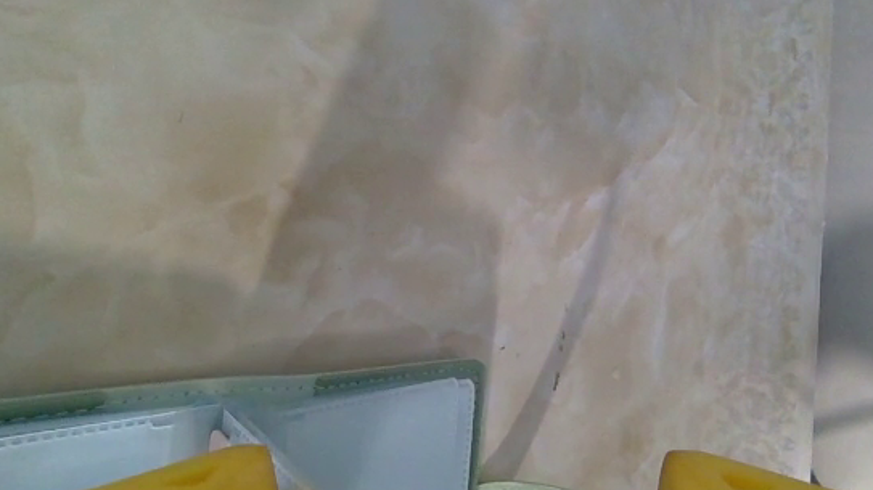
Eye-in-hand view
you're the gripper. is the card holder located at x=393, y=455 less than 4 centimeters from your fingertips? No
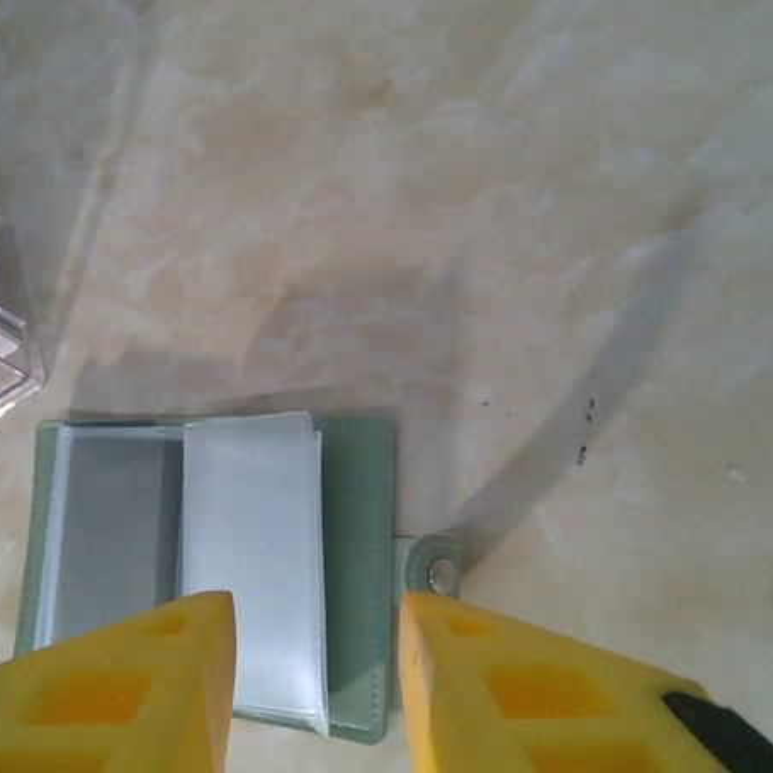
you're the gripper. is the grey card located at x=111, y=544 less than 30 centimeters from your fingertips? Yes
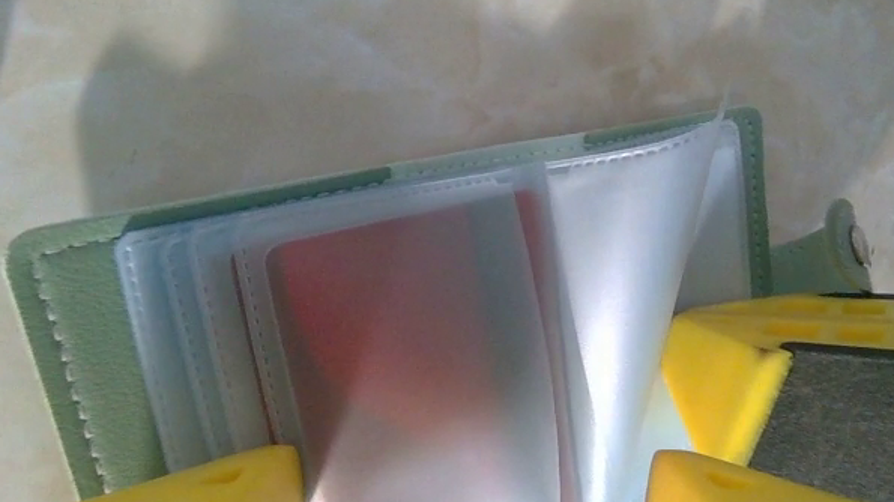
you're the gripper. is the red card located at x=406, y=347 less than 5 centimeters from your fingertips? Yes
